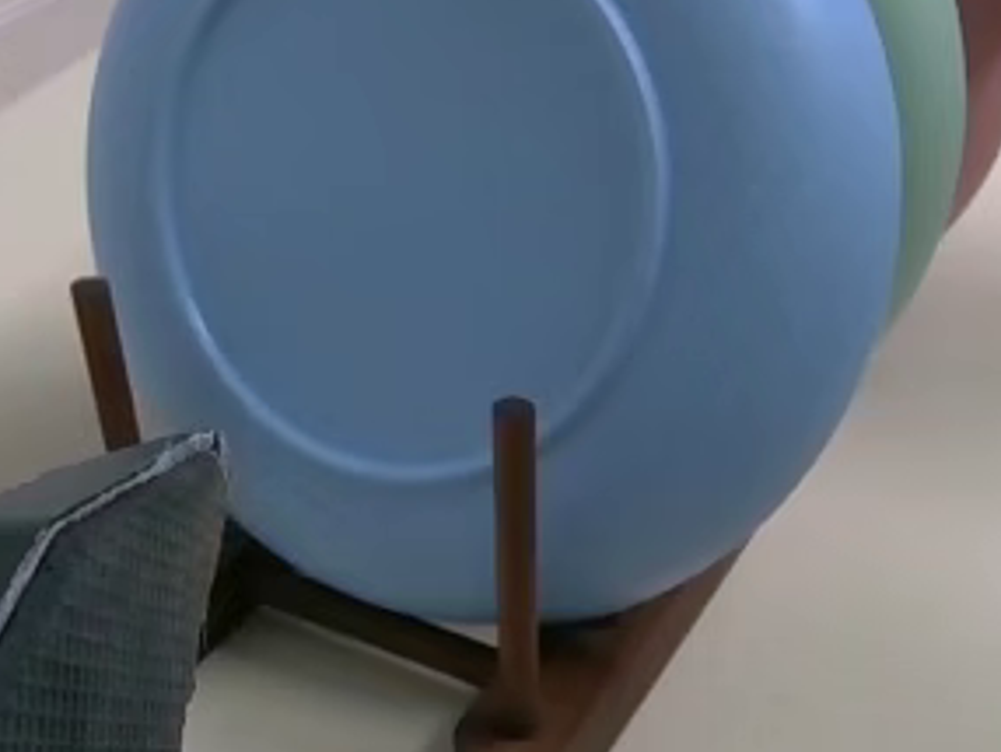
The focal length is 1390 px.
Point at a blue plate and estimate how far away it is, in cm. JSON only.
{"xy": [495, 92], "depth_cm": 24.8}
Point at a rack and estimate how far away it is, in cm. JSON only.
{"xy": [558, 687], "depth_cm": 28.2}
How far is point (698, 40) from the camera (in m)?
0.240
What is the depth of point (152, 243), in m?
0.282
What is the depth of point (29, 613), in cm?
7.0
